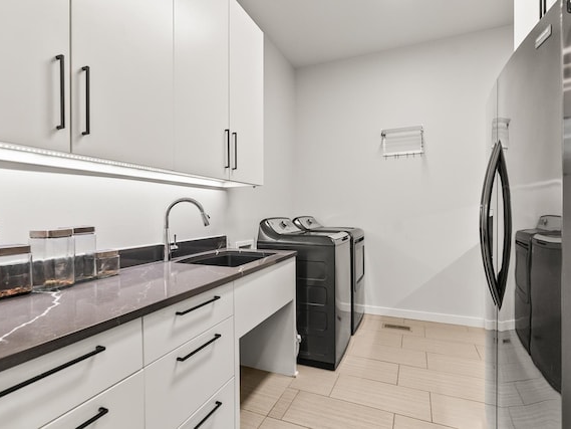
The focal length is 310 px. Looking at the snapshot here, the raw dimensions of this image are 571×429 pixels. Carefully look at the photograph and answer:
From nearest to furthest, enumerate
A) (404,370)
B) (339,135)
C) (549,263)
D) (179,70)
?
(549,263) → (179,70) → (404,370) → (339,135)

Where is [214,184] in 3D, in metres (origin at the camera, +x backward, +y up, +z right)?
(-2.19, 0.22, -0.51)

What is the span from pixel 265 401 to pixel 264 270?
822 millimetres

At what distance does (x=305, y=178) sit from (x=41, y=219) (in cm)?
266

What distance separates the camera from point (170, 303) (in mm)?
989

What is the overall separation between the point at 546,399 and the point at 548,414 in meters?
0.03

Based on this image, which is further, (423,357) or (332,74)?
(332,74)

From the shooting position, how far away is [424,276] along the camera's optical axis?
304 centimetres

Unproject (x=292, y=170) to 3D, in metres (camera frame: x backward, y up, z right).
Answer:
(-3.54, 0.51, 0.08)

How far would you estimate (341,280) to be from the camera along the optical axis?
231cm

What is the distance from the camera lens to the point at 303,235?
231 cm

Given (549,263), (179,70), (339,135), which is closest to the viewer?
(549,263)

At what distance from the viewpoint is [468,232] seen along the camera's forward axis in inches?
113

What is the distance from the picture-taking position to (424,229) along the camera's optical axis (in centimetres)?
304

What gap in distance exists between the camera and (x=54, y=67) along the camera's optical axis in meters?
0.96

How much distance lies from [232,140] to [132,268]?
2.96 ft

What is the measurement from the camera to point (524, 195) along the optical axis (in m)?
0.89

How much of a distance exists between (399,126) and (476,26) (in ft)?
3.43

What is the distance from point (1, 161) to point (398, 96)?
3.15 meters

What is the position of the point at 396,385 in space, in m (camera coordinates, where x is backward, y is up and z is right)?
(-1.96, -1.10, 0.72)

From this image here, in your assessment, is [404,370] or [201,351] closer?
[201,351]

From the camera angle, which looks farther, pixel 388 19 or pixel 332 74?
pixel 332 74

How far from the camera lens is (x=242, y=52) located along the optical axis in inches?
77.7
